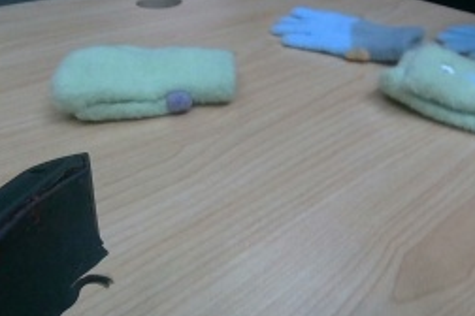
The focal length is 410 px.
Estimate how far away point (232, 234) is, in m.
0.174
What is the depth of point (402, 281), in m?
0.157
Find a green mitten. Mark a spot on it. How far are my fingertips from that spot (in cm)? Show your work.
Where the fingertips would meet: pixel (293, 183), depth ≈ 11.4 cm
Green mitten: pixel (117, 83), depth ≈ 24.2 cm
Forward = object depth − fingertip depth = 24.2 − 11.4 = 12.8 cm
Right of the fingertips ≈ -9.3 cm
Down from the fingertips ≈ -5.1 cm
Straight-line distance = √(forward² + right² + down²) = √(12.8² + (-9.3)² + (-5.1)²) = 16.6 cm
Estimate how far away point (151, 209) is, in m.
0.185
